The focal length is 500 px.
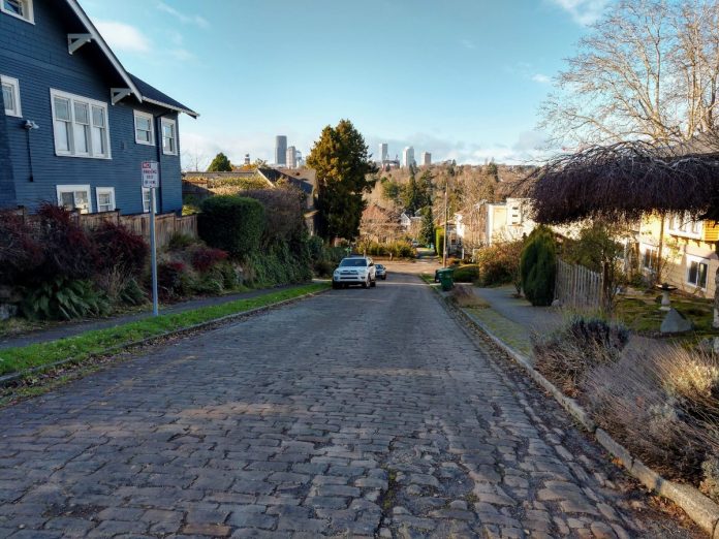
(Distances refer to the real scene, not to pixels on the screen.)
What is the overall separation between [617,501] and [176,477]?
3466 mm

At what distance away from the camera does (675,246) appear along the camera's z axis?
2138 cm

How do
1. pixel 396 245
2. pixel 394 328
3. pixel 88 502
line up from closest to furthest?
pixel 88 502 → pixel 394 328 → pixel 396 245

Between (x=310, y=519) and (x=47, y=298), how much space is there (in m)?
9.99

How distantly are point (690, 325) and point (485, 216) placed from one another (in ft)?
163

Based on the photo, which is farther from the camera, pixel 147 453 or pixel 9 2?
pixel 9 2

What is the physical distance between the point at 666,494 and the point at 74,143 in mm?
19857

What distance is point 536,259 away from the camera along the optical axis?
1903 centimetres

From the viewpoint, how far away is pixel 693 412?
438cm

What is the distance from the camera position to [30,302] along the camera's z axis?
1073 centimetres

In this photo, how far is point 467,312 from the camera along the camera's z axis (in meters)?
17.1

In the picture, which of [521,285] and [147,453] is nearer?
[147,453]

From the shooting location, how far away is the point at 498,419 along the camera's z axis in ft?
18.9

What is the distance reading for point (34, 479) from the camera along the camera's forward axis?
3.84 m

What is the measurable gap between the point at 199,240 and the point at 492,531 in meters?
20.7

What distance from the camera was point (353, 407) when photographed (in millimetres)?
5848

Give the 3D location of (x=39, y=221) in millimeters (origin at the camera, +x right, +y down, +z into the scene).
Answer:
(-7252, -1089, 11273)

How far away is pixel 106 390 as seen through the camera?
20.6 feet

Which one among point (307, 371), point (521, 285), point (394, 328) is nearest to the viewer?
point (307, 371)

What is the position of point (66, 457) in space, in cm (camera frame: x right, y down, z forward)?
(-249, 160, 422)

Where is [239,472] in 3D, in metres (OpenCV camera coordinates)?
(-0.97, 1.64, 4.02)

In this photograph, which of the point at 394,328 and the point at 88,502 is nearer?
the point at 88,502

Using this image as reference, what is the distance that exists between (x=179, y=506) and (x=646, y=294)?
66.7 feet
